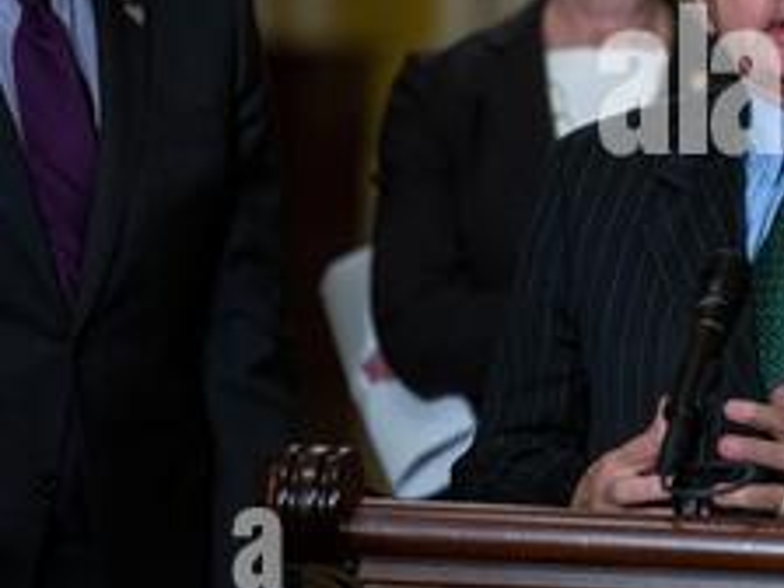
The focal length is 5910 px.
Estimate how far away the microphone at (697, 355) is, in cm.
467.0
